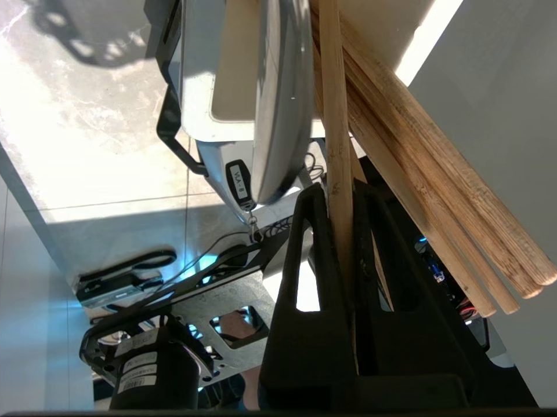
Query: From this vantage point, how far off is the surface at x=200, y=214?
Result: 111.5 cm
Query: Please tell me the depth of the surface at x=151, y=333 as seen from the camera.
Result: 41.1 cm
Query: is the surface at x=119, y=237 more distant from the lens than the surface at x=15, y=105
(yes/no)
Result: Yes
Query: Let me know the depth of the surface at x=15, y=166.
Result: 81.0 cm
